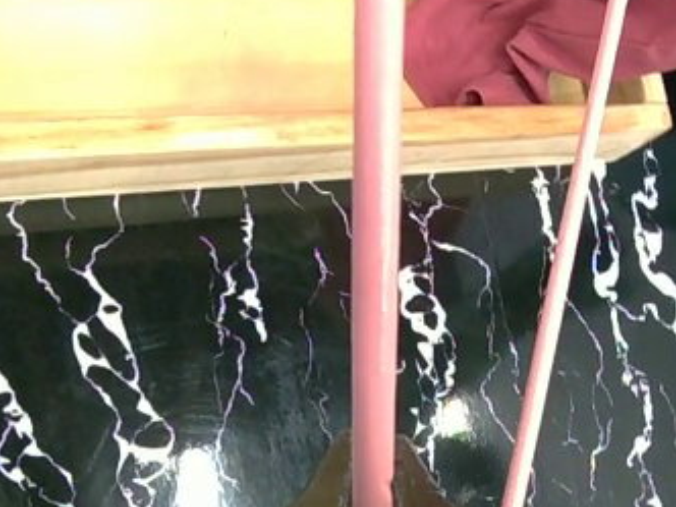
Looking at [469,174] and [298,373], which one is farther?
[469,174]

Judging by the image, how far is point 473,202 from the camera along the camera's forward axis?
1.503 feet

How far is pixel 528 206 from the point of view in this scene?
471 mm

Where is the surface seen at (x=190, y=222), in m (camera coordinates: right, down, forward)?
(-0.072, -0.014, 0.398)

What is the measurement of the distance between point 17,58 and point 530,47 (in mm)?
258

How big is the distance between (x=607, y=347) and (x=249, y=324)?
0.715 feet

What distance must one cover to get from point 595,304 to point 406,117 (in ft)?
0.561

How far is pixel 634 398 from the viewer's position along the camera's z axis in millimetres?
461

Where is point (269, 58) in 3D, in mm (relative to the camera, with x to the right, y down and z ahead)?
(-35, -100, 431)

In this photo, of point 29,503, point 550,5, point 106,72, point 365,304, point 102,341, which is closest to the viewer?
point 365,304

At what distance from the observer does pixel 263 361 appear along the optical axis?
0.391 metres

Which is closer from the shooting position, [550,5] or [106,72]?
[106,72]

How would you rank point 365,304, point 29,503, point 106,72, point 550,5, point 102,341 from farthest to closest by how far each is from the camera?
point 550,5 > point 106,72 > point 102,341 > point 29,503 > point 365,304

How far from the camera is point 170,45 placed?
0.413 m

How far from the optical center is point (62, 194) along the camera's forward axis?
379 mm

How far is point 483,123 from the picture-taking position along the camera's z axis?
412 millimetres

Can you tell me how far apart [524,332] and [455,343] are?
0.150 feet

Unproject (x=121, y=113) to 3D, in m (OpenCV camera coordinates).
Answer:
(-0.102, -0.066, 0.395)

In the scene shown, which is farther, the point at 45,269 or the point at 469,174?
the point at 469,174

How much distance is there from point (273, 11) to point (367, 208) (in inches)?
14.87

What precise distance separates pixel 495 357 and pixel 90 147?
0.235 meters

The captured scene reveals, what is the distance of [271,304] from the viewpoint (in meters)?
0.401

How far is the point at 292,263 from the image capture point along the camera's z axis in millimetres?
410
